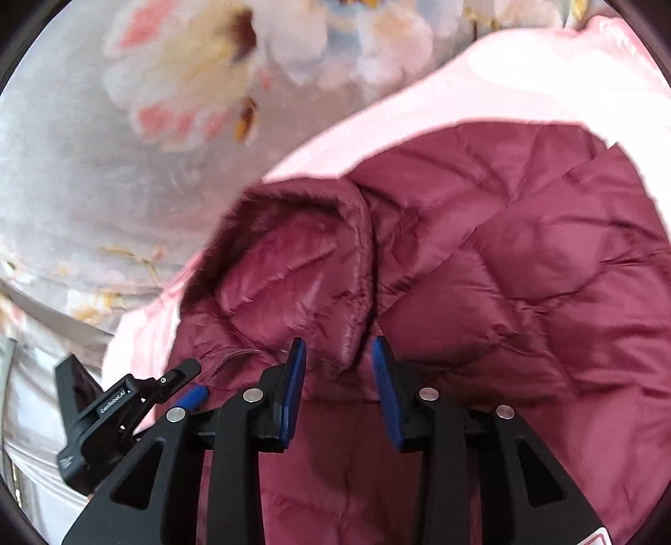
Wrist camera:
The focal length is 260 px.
The camera is separated from the spot at pixel [451, 158] by 118mm.
Comparing how far the spot at pixel [276, 238] and the spot at pixel [185, 310] are from the camera, the nearer is the spot at pixel [276, 238].
In this image, the depth of the spot at pixel [447, 327] is roughly 97mm.
In camera coordinates, the spot at pixel [267, 258] has a depth of 207mm.
Along the camera's viewing axis, the spot at pixel [385, 63] is 205mm out.
The image puts the spot at pixel [378, 144] at a depth of 201mm.
The spot at pixel [385, 63] and the spot at pixel [447, 327] are 280mm apart.
